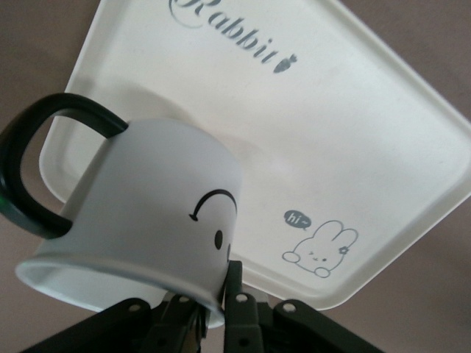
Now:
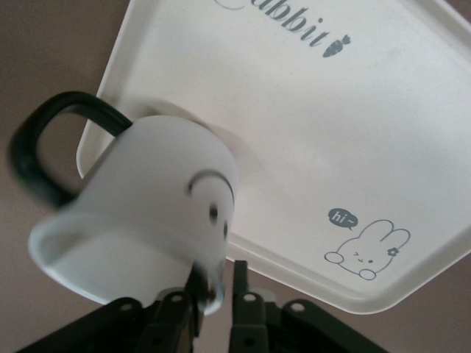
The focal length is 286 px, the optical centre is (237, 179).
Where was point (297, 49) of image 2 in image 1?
[251, 65]
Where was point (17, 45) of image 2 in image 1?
out of view
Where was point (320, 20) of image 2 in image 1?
[270, 40]
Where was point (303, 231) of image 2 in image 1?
[262, 232]
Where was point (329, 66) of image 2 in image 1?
[279, 81]
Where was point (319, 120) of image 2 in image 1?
[272, 129]
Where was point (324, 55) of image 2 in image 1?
[274, 71]
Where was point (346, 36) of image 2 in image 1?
[293, 55]
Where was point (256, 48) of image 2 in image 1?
[213, 62]
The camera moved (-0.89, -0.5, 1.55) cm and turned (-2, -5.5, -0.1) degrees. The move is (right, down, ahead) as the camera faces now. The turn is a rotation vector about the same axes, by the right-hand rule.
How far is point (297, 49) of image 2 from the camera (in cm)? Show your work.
Match in image 1: (251, 65)
Lens distortion: small
Corrected for the turn = (251, 65) rotated by (2, 5.5, 0.1) degrees = (279, 52)
Parallax in x = 279 - 297 = -18 px
Pixels from centre = 279 - 237 = 42 px
Depth = (focal length * move right - pixels from centre * move ahead) / parallax = (286 * (-0.89) - 42 * 1.55) / (-18) = (-254.54 - 65.1) / (-18) = -319.64 / (-18) = 17.8 cm
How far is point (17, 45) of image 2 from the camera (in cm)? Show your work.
Match in image 1: out of view, so can't triangulate
Estimated depth ≈ 17.3 cm
